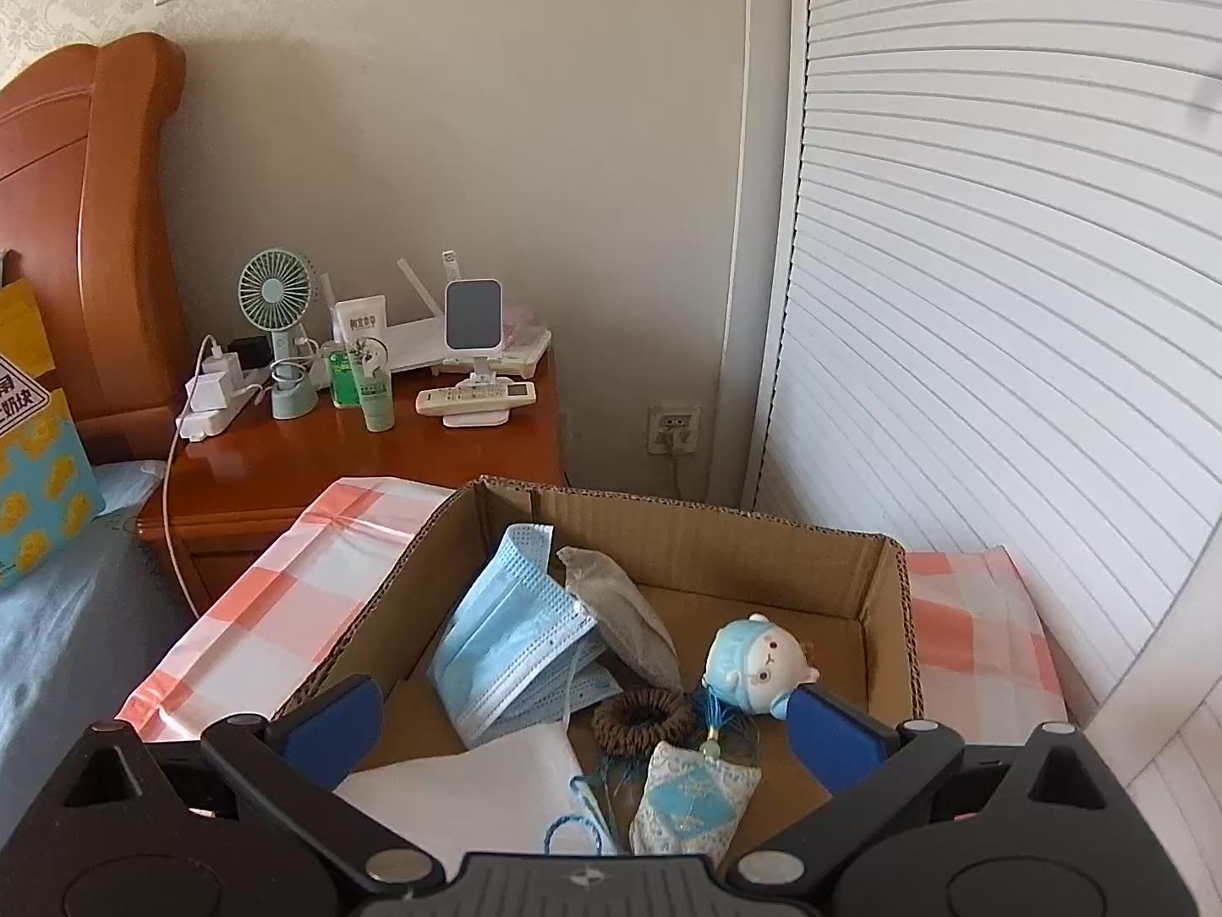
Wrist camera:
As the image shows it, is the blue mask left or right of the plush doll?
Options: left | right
left

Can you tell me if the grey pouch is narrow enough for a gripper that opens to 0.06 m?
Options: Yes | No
Yes

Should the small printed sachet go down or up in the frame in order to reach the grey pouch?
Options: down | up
up

